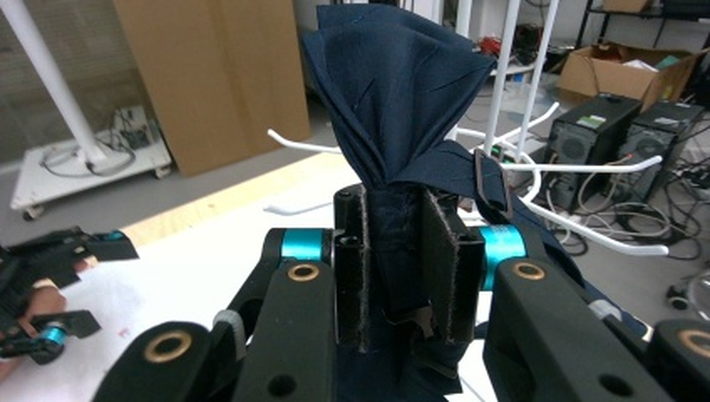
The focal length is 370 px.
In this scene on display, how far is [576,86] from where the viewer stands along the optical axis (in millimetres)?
2196

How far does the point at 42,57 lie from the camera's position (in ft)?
5.307

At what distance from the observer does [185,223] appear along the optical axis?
53.4cm

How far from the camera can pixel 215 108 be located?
6.056 ft

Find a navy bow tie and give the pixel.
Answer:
(394, 118)

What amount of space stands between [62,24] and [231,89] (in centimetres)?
96.7

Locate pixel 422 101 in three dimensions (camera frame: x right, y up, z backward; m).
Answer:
(0.018, 0.027, -0.100)

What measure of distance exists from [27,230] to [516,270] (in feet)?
7.265

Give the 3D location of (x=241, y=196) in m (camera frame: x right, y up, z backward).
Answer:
(-0.180, 0.005, -0.578)

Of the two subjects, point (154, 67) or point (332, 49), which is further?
point (154, 67)

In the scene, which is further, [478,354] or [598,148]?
[598,148]

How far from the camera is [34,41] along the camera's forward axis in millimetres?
1578

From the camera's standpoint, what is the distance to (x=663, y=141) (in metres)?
1.281

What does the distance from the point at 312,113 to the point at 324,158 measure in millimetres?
1939

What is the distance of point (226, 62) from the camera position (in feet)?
5.790

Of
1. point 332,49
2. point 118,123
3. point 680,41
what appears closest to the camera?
point 332,49

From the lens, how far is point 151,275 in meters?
0.433

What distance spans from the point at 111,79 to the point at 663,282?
9.113ft

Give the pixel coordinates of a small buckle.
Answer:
(491, 185)
